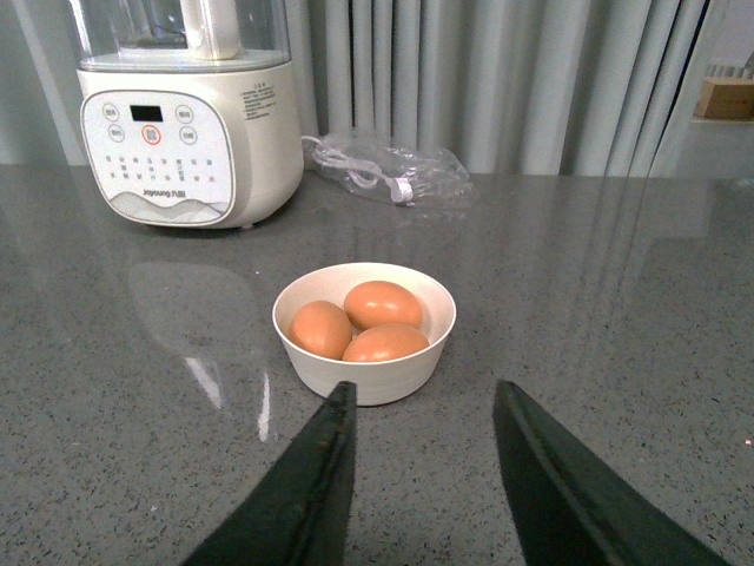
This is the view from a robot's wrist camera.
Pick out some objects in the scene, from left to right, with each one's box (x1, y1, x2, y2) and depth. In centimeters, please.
white kitchen appliance: [70, 0, 303, 228], 43.4 cm
white bowl: [272, 263, 456, 406], 27.5 cm
brown egg: [287, 301, 352, 360], 30.1 cm
white power cable: [302, 136, 412, 204], 63.5 cm
clear plastic bag: [303, 130, 476, 209], 64.2 cm
brown egg: [343, 323, 429, 362], 28.3 cm
brown egg: [344, 281, 423, 330], 33.4 cm

